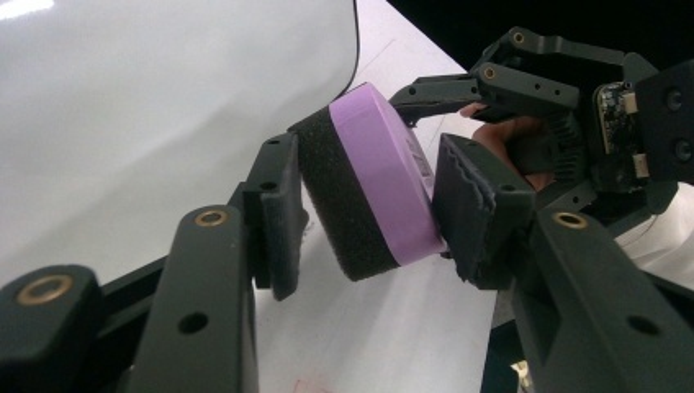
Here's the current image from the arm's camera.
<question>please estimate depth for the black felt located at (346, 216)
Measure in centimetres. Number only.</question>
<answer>11.5</answer>
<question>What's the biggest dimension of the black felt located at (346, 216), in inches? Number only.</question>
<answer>2.3</answer>
